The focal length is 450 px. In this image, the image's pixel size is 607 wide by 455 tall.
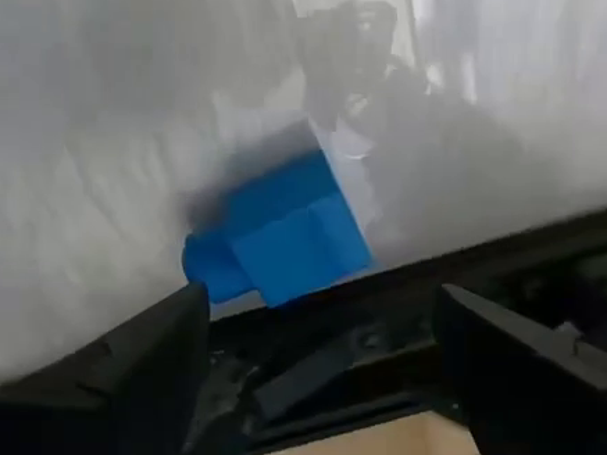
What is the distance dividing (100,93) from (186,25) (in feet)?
0.115

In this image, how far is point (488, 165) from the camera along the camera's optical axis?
169mm

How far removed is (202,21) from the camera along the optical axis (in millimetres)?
131

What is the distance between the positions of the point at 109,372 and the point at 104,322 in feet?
0.470

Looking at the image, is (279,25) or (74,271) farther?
(74,271)

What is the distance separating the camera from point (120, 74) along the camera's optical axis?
136 mm

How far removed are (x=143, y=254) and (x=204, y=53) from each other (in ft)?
0.264

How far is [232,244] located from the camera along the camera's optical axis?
13.4cm

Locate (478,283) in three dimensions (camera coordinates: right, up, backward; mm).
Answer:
(68, -22, -177)

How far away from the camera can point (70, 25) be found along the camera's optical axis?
127 mm

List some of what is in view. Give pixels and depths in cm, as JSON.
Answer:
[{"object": "lone blue block", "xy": [279, 236], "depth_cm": 13.4}]

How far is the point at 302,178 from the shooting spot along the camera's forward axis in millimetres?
146

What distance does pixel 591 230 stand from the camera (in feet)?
0.590

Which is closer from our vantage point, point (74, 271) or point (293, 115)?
point (293, 115)

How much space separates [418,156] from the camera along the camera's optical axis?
0.538 feet

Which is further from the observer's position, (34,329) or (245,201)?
(34,329)

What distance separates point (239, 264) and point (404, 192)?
71 mm

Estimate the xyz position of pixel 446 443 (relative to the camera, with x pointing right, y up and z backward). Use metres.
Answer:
(0.074, -0.111, -0.233)
